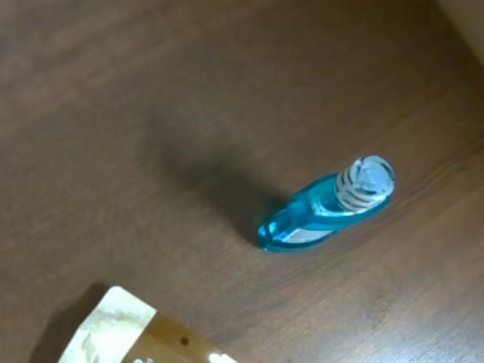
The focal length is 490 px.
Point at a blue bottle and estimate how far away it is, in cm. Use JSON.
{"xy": [347, 195], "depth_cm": 32.8}
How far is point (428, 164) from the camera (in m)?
0.537
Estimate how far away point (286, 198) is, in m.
0.488
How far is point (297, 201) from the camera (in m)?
0.371
